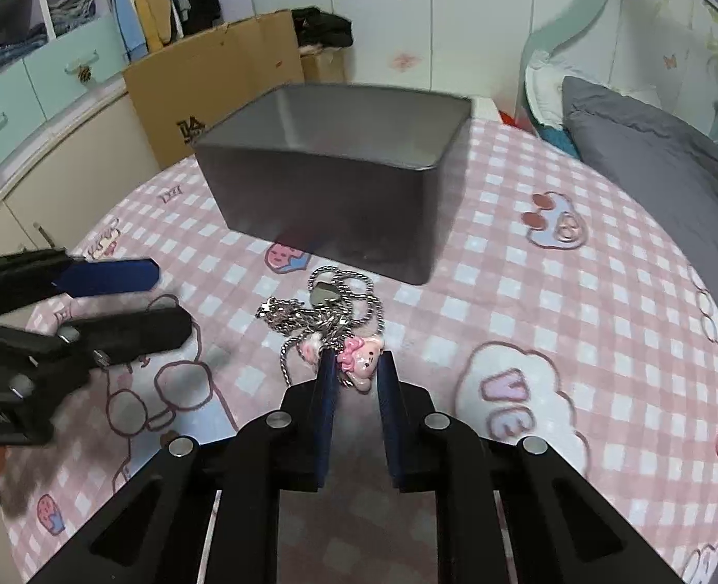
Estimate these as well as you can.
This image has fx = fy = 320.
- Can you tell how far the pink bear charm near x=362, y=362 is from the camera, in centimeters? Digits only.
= 13.2
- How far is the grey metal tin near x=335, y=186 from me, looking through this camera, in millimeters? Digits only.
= 131
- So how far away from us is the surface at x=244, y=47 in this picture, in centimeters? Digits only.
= 54.0
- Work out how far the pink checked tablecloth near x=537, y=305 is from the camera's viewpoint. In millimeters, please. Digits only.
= 144
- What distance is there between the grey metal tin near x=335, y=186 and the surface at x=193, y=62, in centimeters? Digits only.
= 75.2
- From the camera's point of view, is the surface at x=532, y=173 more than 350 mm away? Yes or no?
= no
